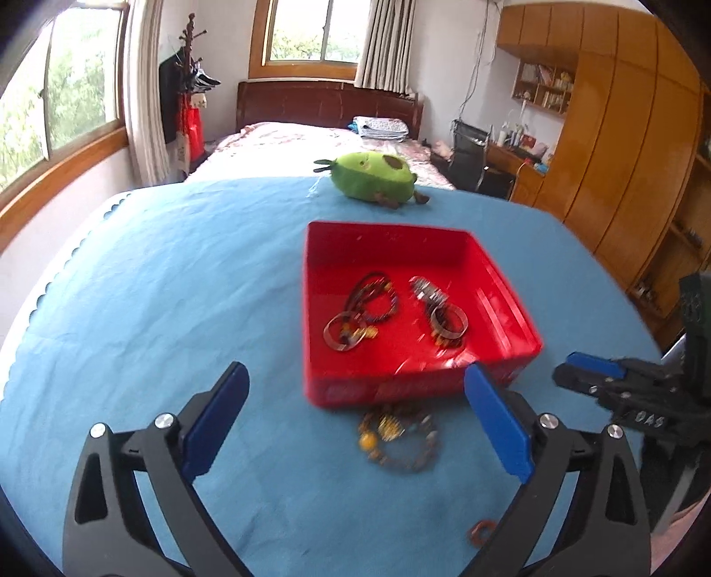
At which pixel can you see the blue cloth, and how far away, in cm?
(178, 284), 32.7 cm

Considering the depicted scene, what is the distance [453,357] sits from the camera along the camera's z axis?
30.4 cm

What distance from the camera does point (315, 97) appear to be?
2.062 metres

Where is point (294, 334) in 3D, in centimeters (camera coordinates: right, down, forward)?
(-7.0, 4.7, 30.0)

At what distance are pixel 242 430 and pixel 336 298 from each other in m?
0.200

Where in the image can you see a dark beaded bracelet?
(373, 300)

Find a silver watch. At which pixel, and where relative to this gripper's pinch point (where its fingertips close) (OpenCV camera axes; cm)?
[429,291], offset (9.8, -3.6, 22.9)

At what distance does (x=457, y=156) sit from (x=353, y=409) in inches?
100.73

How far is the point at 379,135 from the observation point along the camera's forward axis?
203.7 centimetres

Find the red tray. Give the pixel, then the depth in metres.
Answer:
(507, 289), 0.316 metres

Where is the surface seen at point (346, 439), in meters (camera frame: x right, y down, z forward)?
(-0.009, 0.135, 0.224)

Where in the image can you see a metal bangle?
(342,331)

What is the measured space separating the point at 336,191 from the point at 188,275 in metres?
0.371

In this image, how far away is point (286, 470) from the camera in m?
0.194

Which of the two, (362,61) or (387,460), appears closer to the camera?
(387,460)

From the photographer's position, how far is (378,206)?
0.550 m

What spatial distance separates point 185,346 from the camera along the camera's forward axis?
0.263 m

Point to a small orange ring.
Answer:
(481, 531)

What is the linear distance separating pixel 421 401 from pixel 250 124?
9.019ft

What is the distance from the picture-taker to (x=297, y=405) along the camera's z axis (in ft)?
0.792

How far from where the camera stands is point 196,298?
0.315 meters

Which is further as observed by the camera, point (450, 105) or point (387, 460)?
point (450, 105)

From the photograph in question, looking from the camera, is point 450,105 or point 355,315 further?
point 450,105
